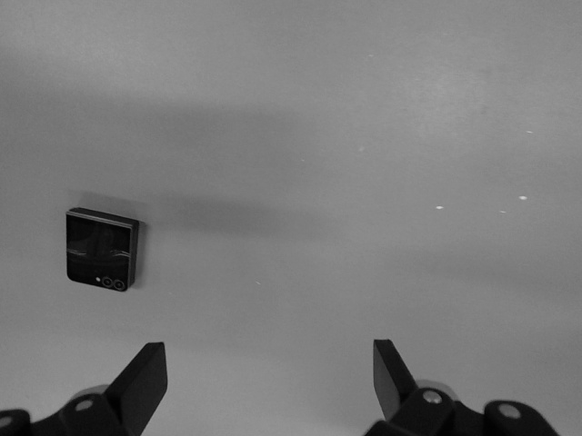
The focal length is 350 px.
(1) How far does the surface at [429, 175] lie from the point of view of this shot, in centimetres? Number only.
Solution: 34.2
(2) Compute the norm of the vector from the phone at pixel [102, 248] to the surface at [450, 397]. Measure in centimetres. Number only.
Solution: 36.8
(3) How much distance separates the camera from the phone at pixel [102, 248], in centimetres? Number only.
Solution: 37.3
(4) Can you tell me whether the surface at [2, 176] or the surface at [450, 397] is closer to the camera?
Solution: surface at [450, 397]
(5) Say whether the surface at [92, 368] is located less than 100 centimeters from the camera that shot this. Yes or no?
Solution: Yes.
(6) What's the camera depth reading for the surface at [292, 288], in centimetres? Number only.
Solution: 39.0
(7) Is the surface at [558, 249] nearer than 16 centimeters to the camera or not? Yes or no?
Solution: No.
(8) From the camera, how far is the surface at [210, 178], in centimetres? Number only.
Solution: 35.8
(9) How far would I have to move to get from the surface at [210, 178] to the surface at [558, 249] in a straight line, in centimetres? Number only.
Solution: 36.2
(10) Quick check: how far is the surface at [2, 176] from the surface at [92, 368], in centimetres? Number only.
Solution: 25.5
